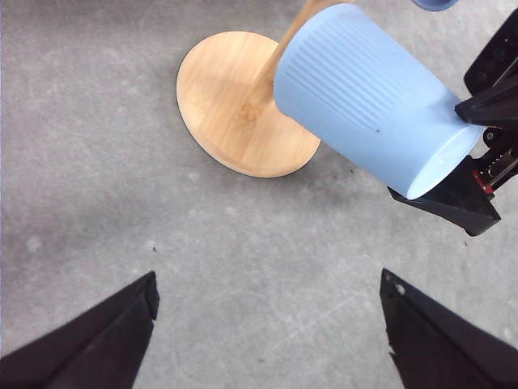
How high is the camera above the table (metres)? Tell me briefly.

The camera is 0.299m above the table.

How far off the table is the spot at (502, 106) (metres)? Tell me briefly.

The spot at (502, 106) is 0.200m above the table.

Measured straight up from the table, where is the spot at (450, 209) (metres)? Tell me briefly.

The spot at (450, 209) is 0.128m above the table.

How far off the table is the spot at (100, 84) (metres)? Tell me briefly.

Measured up from the table, the spot at (100, 84) is at 0.000m.

